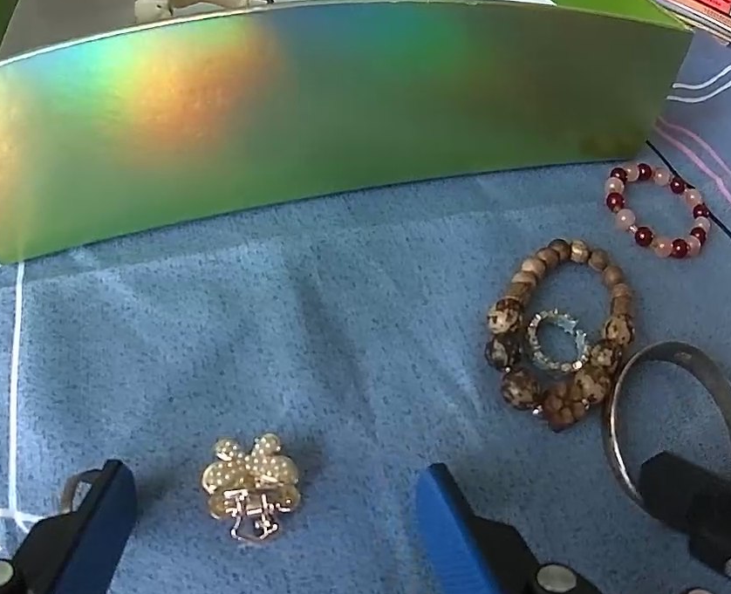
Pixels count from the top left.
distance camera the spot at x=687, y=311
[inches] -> 7.1 in
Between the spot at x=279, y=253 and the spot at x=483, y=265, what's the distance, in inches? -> 2.6 in
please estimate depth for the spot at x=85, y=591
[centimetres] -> 7.0 cm
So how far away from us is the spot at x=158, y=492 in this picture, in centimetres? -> 11.8 cm
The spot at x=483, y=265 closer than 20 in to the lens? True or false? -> true
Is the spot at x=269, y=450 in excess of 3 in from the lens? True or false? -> true
